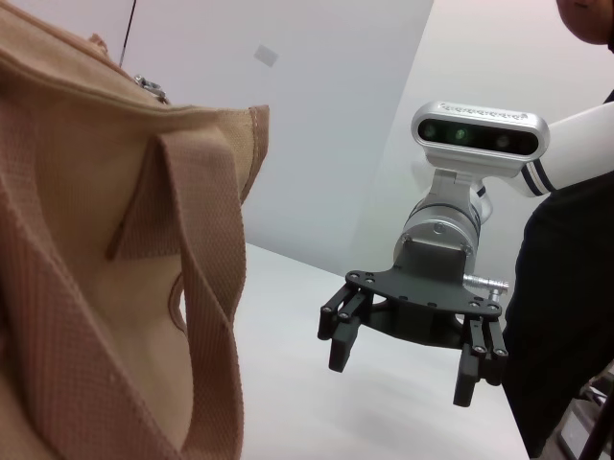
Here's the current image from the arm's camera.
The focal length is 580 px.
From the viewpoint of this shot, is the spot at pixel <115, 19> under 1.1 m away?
yes

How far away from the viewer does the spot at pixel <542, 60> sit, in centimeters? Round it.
Close to 139 cm.

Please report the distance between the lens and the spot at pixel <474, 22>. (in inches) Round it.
That's 54 in.

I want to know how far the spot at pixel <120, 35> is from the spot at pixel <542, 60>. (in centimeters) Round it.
Roughly 101 cm in a straight line.

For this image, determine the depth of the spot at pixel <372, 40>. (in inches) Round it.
I'd estimate 32 in.

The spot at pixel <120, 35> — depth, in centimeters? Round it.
81 cm from the camera.

